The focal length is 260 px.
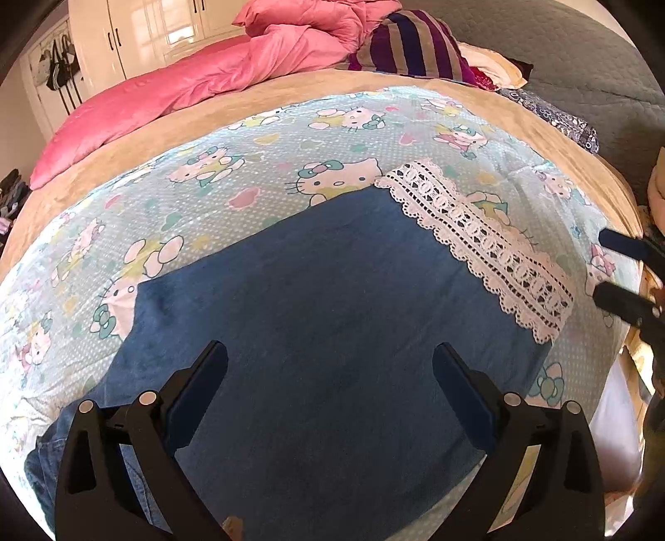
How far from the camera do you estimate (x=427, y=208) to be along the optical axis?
20.8 centimetres

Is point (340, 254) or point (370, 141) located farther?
point (370, 141)

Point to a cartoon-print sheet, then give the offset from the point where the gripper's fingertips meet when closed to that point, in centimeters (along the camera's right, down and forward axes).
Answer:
(233, 196), offset (-10.4, -11.8, 12.1)

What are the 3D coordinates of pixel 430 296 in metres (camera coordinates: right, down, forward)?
(0.070, 0.016, 0.169)

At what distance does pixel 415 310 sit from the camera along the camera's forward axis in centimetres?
16.4

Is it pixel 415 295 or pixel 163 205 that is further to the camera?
pixel 163 205

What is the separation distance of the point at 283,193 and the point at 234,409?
0.663ft

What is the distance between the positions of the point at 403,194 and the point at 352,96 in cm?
32.8

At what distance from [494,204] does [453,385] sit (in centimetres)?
22.5

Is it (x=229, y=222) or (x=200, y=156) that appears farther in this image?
(x=200, y=156)

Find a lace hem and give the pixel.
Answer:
(478, 241)

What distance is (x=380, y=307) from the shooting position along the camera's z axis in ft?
0.544

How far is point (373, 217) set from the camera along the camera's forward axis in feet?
0.686

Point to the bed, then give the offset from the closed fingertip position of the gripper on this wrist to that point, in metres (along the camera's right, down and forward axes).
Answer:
[258, 96], offset (-0.169, -0.451, 0.346)

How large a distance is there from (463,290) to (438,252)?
0.036 m

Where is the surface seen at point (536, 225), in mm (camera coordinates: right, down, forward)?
(225, -53, 209)

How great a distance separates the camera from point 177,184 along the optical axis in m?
0.278

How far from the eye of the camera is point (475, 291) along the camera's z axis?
16.7cm

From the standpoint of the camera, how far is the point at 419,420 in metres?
0.124

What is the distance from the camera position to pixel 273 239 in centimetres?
20.1
